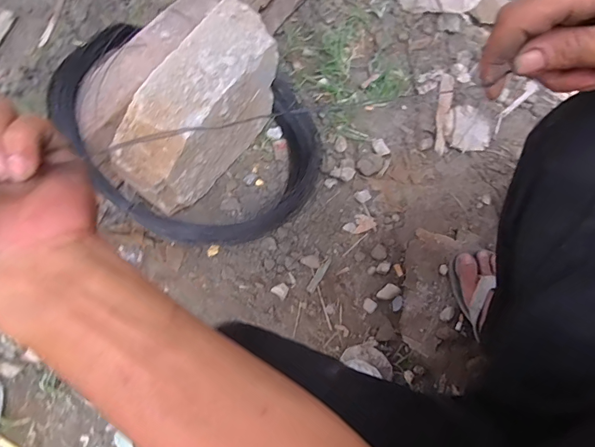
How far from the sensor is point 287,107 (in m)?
0.726

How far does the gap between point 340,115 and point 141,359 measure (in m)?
0.617

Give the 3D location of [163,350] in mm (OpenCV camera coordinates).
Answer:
(-67, 64, 200)

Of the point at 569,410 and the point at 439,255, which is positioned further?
the point at 439,255

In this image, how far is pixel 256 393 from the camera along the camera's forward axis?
0.699ft

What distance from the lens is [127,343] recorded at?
19.4 centimetres

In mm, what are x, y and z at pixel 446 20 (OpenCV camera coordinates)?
(297, -404, 781)

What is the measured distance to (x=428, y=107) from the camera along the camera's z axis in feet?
2.435

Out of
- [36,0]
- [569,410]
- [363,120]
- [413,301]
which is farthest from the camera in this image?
[36,0]

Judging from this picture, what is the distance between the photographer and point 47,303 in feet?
0.604

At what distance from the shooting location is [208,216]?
26.61 inches

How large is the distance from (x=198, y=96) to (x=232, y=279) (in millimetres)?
291

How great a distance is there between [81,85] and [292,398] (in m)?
0.555

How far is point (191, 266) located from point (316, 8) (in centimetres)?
58.5

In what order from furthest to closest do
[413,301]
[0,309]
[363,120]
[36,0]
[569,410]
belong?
[36,0] > [363,120] > [413,301] > [569,410] > [0,309]

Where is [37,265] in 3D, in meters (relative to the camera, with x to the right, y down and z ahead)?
(-0.120, 0.020, 0.183)

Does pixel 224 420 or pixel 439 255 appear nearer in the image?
pixel 224 420

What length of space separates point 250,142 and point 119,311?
21.40 inches

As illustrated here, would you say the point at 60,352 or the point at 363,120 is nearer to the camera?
the point at 60,352

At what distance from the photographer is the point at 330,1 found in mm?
823

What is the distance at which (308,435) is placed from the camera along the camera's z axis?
0.218 m

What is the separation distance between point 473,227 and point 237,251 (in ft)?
1.318

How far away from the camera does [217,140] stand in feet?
1.926
